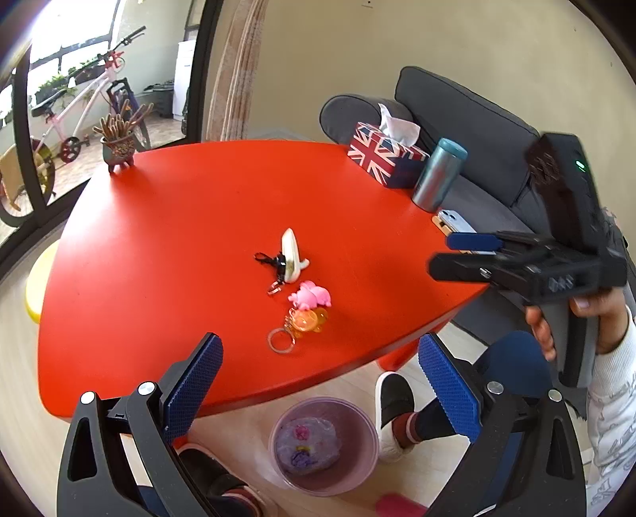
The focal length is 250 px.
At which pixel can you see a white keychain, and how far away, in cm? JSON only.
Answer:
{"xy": [292, 255], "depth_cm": 26.8}

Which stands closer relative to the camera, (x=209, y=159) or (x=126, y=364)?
(x=126, y=364)

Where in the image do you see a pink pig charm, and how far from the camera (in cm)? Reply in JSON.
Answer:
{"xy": [312, 296], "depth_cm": 23.8}

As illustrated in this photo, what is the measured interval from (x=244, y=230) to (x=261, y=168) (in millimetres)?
190

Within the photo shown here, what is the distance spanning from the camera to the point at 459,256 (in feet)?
0.436

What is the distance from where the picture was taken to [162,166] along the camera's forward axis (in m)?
0.366

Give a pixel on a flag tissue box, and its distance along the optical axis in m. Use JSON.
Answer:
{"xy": [382, 157], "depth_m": 0.481}

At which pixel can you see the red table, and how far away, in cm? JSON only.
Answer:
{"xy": [179, 223], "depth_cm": 28.2}

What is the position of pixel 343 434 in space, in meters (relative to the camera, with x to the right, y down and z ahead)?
(0.055, 0.402, 0.497)

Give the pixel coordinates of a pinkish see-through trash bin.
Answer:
[368,446]

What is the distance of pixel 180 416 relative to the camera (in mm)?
66

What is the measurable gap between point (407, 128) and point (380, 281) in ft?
1.202

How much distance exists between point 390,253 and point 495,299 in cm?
69.7

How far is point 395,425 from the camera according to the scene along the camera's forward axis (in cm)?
52.2

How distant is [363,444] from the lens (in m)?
0.418

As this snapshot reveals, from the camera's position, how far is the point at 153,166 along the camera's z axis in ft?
1.185

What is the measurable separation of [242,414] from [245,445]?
0.087 metres

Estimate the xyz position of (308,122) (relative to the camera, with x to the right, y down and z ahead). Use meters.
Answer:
(-0.094, -1.094, 1.587)

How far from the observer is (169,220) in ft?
0.924

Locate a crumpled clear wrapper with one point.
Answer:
(308,448)

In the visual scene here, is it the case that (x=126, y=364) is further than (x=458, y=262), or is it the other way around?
(x=126, y=364)

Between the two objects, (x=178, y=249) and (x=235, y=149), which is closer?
(x=178, y=249)

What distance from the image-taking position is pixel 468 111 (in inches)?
31.52
